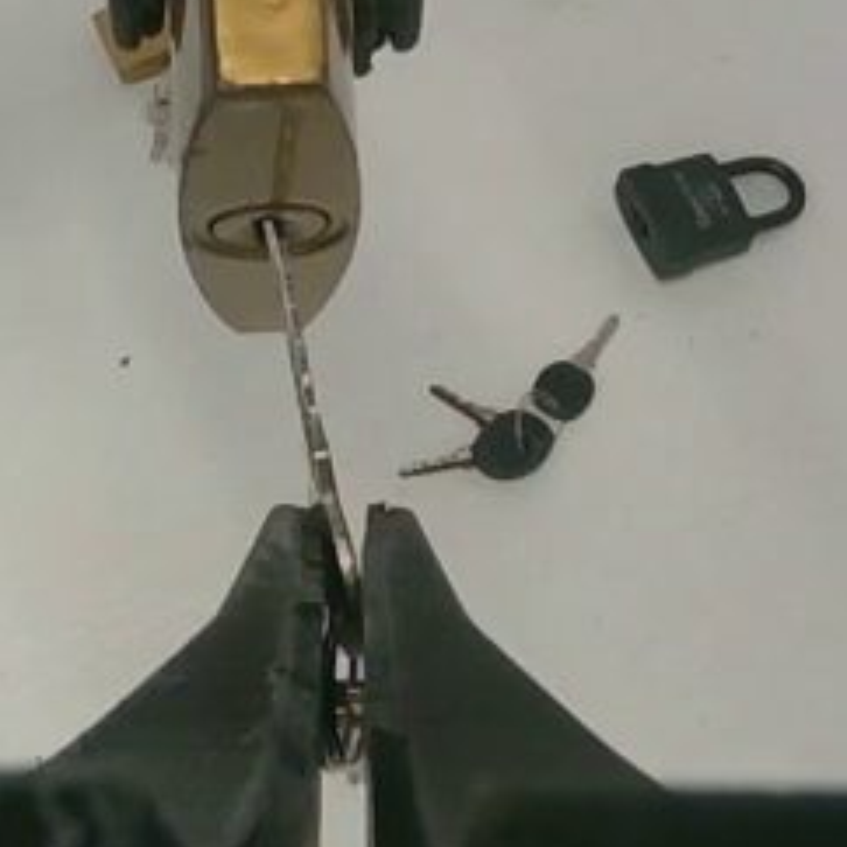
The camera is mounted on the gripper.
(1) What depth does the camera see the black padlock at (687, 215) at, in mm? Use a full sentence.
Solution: From the viewpoint of this photo, the black padlock at (687, 215) is 647 mm away.
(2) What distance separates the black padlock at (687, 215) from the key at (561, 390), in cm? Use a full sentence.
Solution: Between the black padlock at (687, 215) and the key at (561, 390), the distance is 10.6 cm.
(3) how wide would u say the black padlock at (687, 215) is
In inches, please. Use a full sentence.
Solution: To grasp the black padlock at (687, 215), the gripper must open about 2.1 in.
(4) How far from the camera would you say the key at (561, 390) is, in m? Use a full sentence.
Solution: From the viewpoint of this photo, the key at (561, 390) is 0.626 m away.
